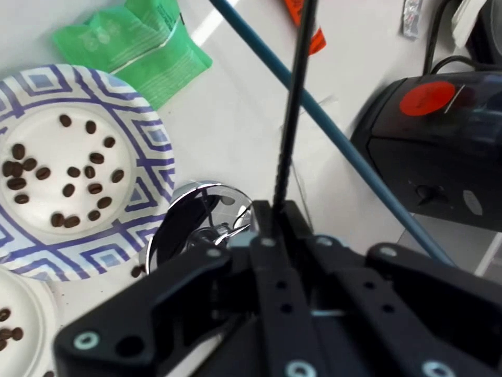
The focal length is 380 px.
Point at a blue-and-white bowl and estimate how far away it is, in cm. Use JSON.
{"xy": [60, 147], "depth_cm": 28.7}
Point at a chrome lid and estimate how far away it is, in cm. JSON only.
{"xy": [184, 225], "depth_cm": 34.3}
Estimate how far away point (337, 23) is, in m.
0.405
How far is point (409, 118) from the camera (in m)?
0.391
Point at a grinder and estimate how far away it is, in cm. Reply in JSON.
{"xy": [465, 162], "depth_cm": 34.8}
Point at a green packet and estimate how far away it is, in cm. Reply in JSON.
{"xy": [136, 52], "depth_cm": 28.7}
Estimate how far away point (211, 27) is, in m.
0.333
